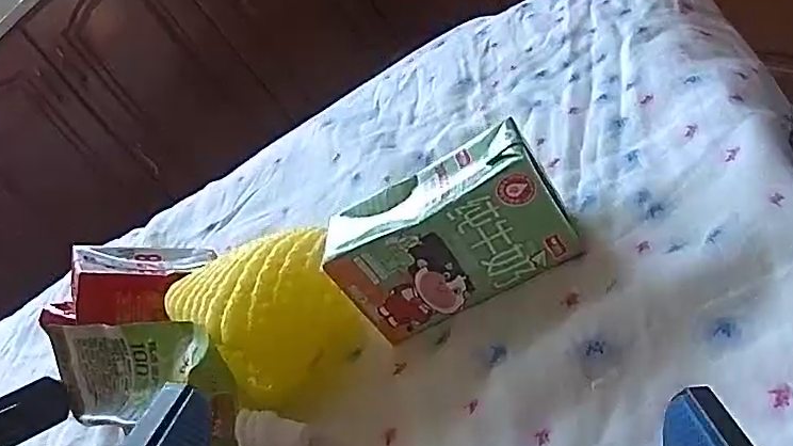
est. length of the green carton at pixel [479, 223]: 3.1 inches
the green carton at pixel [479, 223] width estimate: 2.0 inches
